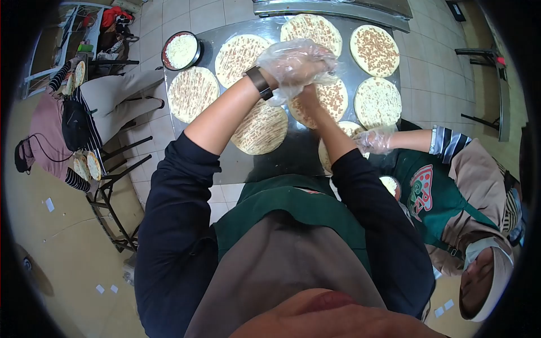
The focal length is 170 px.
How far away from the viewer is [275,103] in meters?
0.523

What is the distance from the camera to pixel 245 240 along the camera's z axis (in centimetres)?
16.3

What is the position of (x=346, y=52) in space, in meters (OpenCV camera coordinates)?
(0.257, -0.387, 0.446)

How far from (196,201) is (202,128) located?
4.21 inches

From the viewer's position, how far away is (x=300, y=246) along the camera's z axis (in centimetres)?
17.5

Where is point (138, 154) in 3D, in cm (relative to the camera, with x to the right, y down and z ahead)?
(-141.7, -12.8, 145.6)

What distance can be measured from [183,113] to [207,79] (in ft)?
0.484

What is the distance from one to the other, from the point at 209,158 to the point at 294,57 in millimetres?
204

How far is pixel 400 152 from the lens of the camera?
55.8cm

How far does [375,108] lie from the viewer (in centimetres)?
48.7

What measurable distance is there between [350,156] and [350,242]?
240mm

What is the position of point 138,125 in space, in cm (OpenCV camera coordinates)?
(-132.8, -41.8, 133.5)

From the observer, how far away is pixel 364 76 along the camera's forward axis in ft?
1.562

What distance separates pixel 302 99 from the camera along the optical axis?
1.292ft

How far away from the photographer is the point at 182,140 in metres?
0.246

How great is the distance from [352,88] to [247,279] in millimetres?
603

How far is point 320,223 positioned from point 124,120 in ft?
3.550

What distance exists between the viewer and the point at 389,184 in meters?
0.508
